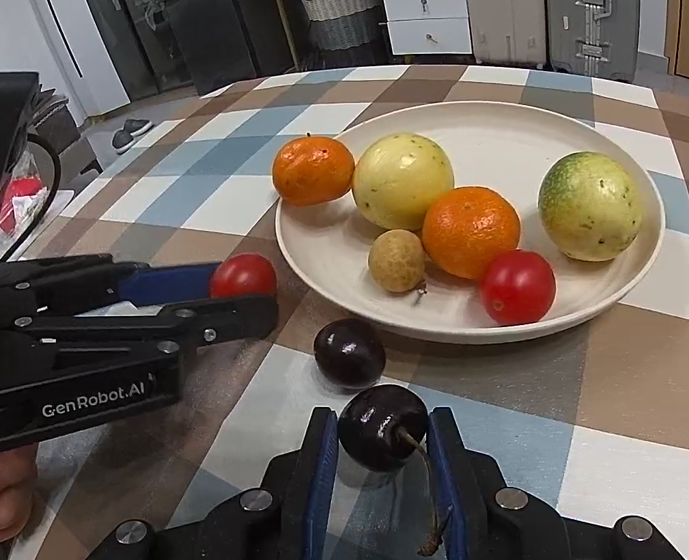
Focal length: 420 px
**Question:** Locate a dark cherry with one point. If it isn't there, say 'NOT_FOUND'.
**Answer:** (382, 436)

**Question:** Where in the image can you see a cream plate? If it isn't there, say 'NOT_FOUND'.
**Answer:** (498, 127)

